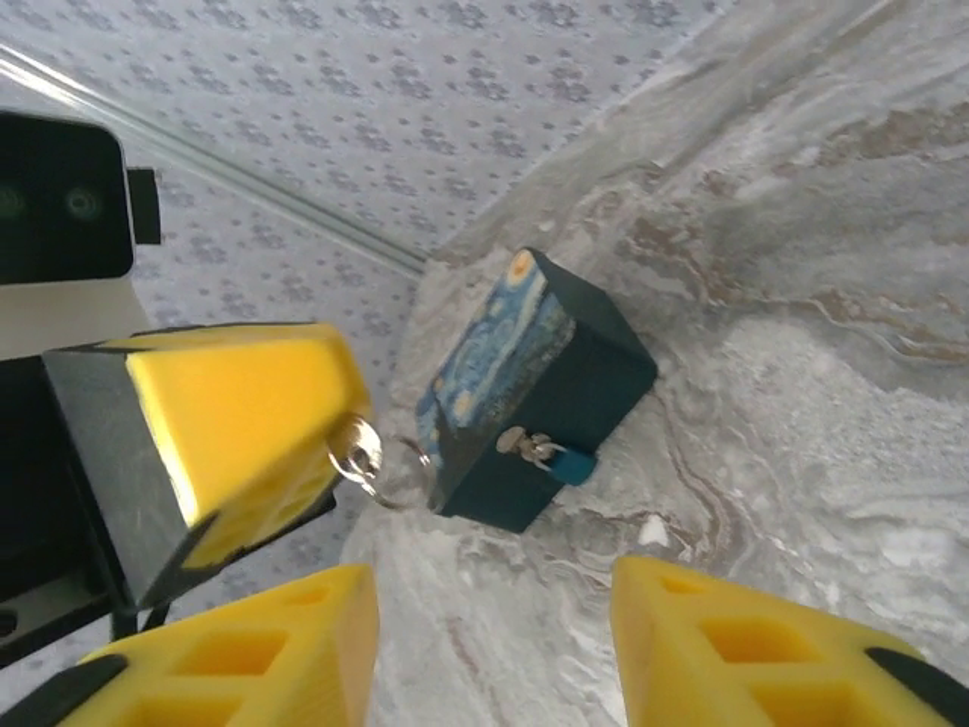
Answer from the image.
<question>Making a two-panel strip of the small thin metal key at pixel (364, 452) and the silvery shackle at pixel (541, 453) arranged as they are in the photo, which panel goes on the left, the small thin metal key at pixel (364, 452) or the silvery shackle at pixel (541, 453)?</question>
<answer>the small thin metal key</answer>
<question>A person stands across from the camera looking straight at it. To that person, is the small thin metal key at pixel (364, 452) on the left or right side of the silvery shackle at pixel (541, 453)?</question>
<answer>right</answer>
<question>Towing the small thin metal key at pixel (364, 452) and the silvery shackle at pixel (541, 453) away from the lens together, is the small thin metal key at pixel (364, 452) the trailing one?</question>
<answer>yes</answer>
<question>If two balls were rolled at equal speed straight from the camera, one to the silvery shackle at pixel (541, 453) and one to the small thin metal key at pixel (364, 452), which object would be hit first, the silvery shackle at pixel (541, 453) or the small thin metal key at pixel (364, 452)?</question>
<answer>the small thin metal key</answer>
